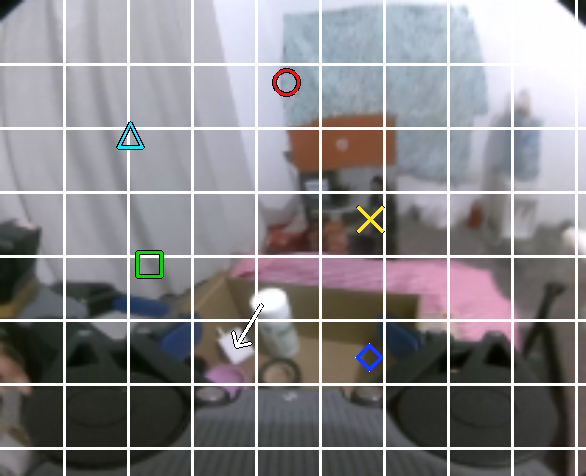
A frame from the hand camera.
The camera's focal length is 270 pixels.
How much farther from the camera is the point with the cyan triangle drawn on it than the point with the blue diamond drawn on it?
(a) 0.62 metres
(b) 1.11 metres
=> (a)
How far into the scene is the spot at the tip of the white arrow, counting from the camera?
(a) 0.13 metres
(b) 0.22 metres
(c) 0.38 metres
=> (c)
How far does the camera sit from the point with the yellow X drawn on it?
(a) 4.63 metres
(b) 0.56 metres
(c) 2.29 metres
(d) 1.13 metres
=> (d)
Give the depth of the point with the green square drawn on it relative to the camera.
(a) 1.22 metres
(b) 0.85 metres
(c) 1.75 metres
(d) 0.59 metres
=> (a)
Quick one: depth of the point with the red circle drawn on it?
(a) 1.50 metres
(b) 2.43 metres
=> (a)
